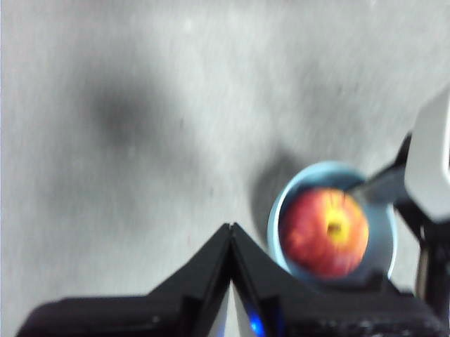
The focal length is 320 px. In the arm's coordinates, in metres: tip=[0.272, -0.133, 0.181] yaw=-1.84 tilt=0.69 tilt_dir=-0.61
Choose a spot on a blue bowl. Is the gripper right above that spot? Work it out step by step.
Blue bowl: at (336, 175)
Spot straight below the gripper: (181, 250)
Error right in the picture ≈ 0.133 m
Error up in the picture ≈ 0.065 m
Picture right, in the arm's axes = (cos(yaw), sin(yaw)) = (cos(-1.84), sin(-1.84)) = (-0.266, -0.964)
Picture up, in the arm's axes = (-sin(yaw), cos(yaw)) = (0.964, -0.266)
Move = error right × picture right + error up × picture up = 0.133 × (-0.266, -0.964) + 0.065 × (0.964, -0.266) = (0.027, -0.146) m
Goal = tip + move = (0.272, -0.133) + (0.027, -0.146) = (0.299, -0.279) m
Distance to move = √(0.027² + (-0.146)²) = 0.148 m
Lined up (within 0.02 m)? 0.148 ≥ 0.02, so no
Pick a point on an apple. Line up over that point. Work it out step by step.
Apple: at (324, 226)
Spot straight below the gripper: (181, 250)
Error right in the picture ≈ 0.109 m
Error up in the picture ≈ 0.017 m
Picture right, in the arm's axes = (cos(yaw), sin(yaw)) = (cos(-1.84), sin(-1.84)) = (-0.266, -0.964)
Picture up, in the arm's axes = (-sin(yaw), cos(yaw)) = (0.964, -0.266)
Move = error right × picture right + error up × picture up = 0.109 × (-0.266, -0.964) + 0.017 × (0.964, -0.266) = (-0.013, -0.110) m
Goal = tip + move = (0.272, -0.133) + (-0.013, -0.110) = (0.259, -0.243) m
Distance to move = √((-0.013)² + (-0.110)²) = 0.111 m
Already lined up (within 0.02 m)? 0.111 ≥ 0.02, so no
